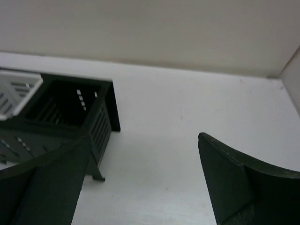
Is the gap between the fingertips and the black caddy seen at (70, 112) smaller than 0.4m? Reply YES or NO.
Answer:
YES
